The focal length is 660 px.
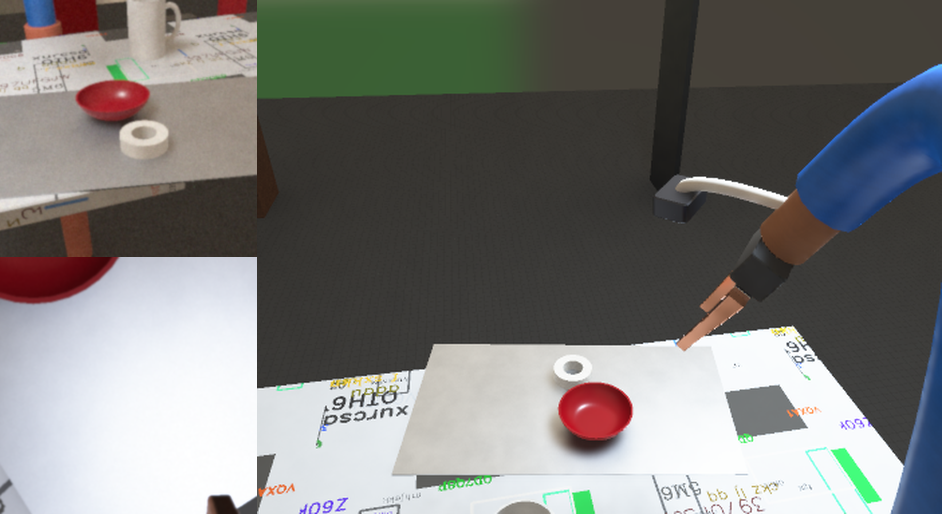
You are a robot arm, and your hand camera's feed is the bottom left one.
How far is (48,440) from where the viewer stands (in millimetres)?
367

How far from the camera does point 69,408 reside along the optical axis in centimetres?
36.8

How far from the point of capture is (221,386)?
38.0 cm

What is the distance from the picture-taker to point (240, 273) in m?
0.380

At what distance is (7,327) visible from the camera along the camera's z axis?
1.190 ft

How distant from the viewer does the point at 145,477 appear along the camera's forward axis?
375mm

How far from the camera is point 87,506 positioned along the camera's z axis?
1.216 feet

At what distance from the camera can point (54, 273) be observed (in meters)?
0.357
